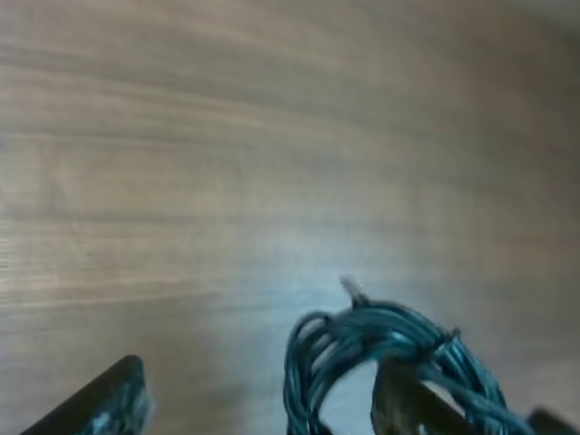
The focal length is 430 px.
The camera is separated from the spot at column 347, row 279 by 15.1 inches.
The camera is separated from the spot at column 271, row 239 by 13.6 inches.
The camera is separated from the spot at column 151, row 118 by 12.1 inches.
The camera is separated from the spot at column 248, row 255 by 13.1 inches.
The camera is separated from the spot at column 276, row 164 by 14.2 inches.
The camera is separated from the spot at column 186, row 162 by 12.4 inches.
